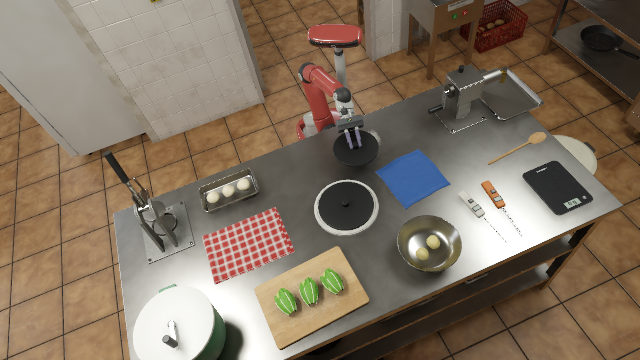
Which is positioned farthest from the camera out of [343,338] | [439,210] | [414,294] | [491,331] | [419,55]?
[419,55]

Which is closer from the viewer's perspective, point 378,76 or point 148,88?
point 148,88

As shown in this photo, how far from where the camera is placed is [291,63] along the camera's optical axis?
370.4cm

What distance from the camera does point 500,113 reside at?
1.95 meters

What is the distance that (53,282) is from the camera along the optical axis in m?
2.76

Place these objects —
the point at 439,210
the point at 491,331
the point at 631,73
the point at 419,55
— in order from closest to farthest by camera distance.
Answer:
the point at 439,210 → the point at 491,331 → the point at 631,73 → the point at 419,55

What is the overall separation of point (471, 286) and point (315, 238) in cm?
74.2

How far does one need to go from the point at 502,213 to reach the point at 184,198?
1338mm

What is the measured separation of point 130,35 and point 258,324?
6.757 ft

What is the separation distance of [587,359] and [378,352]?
1039mm

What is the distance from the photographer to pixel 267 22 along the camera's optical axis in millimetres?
4100

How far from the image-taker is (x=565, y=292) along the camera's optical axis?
7.579ft

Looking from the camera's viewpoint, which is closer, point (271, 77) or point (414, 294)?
point (414, 294)

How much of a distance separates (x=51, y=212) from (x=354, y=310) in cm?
261.7

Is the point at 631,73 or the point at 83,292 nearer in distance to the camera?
the point at 83,292

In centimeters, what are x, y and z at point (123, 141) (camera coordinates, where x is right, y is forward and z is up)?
(-157.5, 342.0, 30.9)

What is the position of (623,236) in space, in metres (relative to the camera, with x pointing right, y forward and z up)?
(1.739, 2.446, -0.324)

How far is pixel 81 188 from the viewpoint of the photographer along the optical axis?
3.19 metres

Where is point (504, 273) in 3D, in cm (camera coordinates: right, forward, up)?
(81.7, 188.9, -41.4)

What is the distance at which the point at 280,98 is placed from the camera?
3470 millimetres

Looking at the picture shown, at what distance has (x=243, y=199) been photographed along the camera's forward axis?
183.2 cm

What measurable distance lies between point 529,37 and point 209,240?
3131 millimetres

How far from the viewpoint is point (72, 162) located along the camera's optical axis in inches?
132.23
